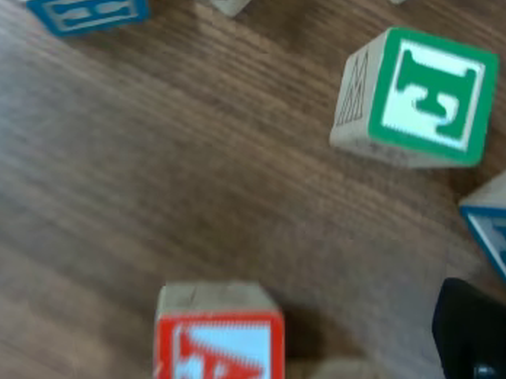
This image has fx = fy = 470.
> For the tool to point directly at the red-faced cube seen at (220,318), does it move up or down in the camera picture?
down
